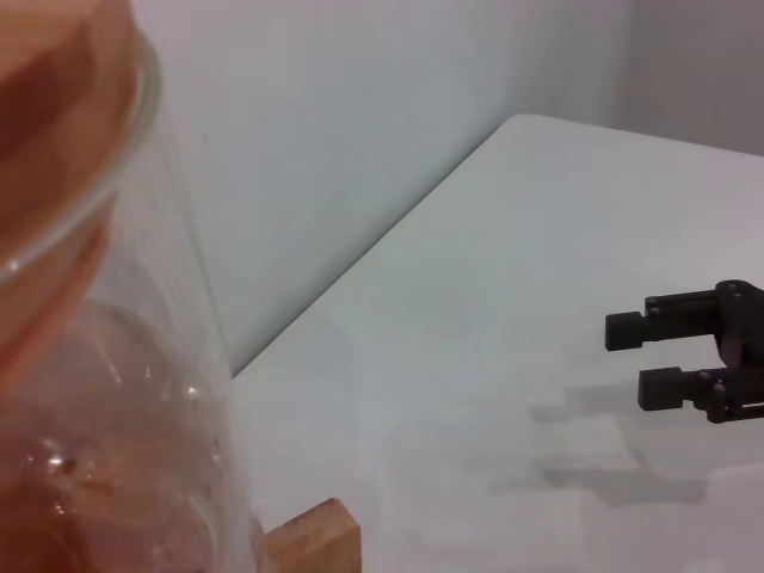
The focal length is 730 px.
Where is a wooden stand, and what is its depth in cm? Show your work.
Position in the image: (319, 542)
Opposite edges: (266, 535), (359, 535)
Size in pixels = 359 - 266 = 93 px
Physical size ~ 3.0 cm
Depth = focal length * physical size / size in pixels = 730 * 3.0 / 93 = 23.5 cm
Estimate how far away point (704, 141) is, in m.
1.045
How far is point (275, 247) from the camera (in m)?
0.521
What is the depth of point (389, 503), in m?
0.420
